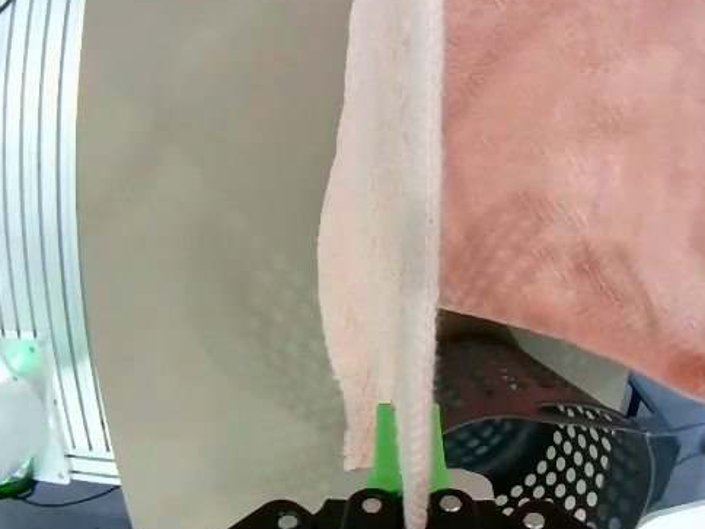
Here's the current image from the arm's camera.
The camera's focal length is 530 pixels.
Say the depth of the basket at (564, 464). (Unit: millimeters) Answer in JSON. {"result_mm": 484}
Let me know the depth of the point at (268, 267). (Unit: millimeters) Answer in JSON. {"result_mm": 495}
Straight-line distance, the basket at (564, 464) to the point at (188, 110), in millimeters? Answer in JSON. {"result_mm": 505}
How much distance lies between the point at (230, 156) and the point at (274, 461), point to point, in millimeters? Answer in JSON. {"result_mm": 320}
What's the distance to the point at (324, 401) from the camera position, in millimeters? Answer in JSON. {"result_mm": 529}
What depth does the camera see the point at (60, 528) at, in millimeters? Answer in JSON. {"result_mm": 1613}
